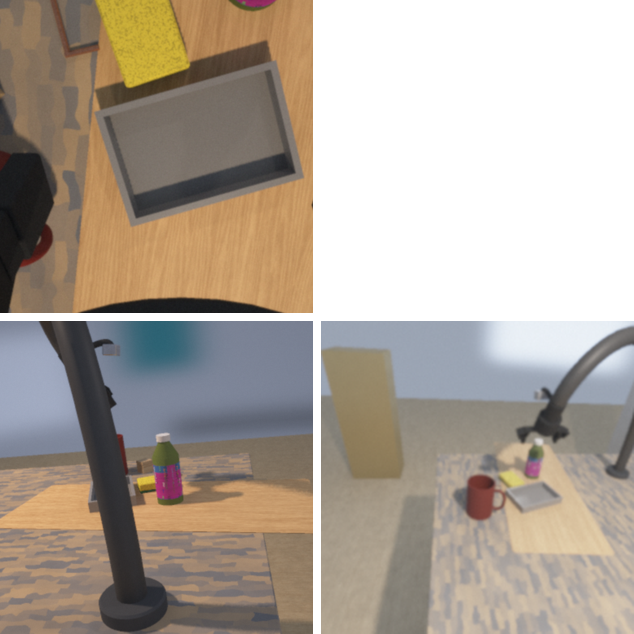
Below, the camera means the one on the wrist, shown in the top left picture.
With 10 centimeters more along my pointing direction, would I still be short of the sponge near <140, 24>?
Yes.
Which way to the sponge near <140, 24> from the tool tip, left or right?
Left.
